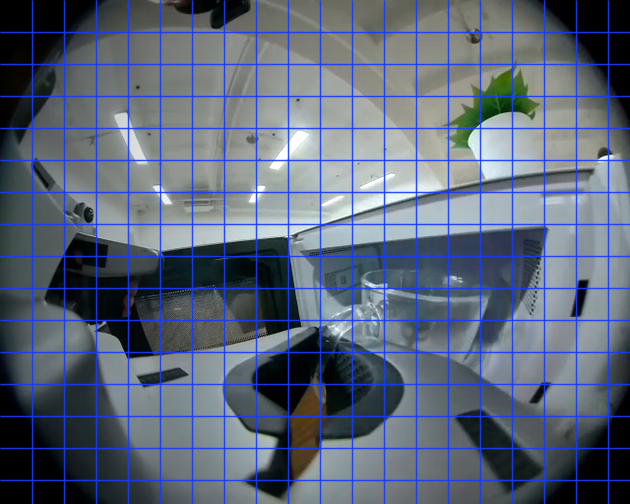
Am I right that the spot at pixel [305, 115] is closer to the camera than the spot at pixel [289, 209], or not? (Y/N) Y
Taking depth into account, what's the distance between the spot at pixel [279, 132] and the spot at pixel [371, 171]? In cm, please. 351 cm
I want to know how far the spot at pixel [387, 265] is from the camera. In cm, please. 41 cm
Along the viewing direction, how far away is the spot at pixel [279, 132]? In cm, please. 280 cm
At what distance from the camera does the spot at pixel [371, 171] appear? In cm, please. 487 cm
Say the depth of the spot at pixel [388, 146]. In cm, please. 356 cm
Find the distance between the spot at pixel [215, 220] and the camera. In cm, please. 496 cm
